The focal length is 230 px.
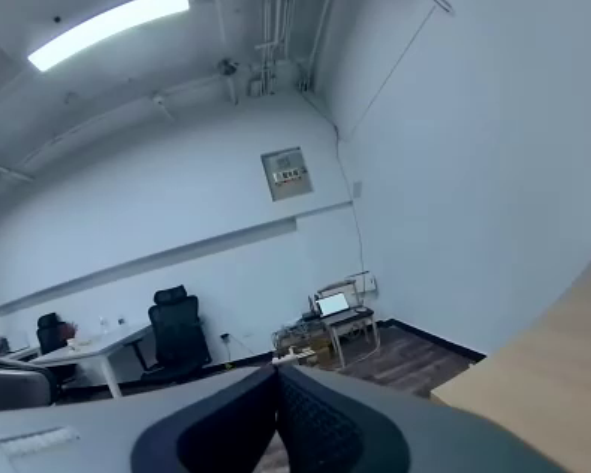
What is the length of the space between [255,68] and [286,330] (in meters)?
2.829

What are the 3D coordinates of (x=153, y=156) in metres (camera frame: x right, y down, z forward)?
(-1.675, -0.994, 2.364)

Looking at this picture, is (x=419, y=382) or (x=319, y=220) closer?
(x=419, y=382)

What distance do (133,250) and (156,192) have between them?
722mm

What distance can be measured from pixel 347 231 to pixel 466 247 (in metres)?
1.379

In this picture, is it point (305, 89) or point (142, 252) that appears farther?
point (305, 89)

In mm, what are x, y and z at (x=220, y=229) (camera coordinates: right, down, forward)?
(-810, -81, 2371)

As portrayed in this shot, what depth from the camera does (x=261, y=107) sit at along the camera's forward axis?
2.586 m

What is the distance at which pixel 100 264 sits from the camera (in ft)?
7.011

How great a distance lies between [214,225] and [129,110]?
70.39 inches

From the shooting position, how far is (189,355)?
179.0cm

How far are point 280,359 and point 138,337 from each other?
54.20 inches

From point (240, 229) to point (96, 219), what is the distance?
1.838 m

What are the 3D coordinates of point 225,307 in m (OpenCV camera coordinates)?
(-0.763, 0.768, 2.294)

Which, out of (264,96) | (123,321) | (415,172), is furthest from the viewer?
(264,96)

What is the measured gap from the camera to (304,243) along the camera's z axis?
2472 mm

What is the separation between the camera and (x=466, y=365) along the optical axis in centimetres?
119.1

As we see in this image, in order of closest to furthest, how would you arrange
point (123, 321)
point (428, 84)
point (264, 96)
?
point (428, 84)
point (123, 321)
point (264, 96)

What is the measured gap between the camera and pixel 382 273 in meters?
2.285

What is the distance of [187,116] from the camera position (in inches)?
96.99

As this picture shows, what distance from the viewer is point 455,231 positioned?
4.286 ft

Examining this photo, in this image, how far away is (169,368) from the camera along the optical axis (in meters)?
1.506
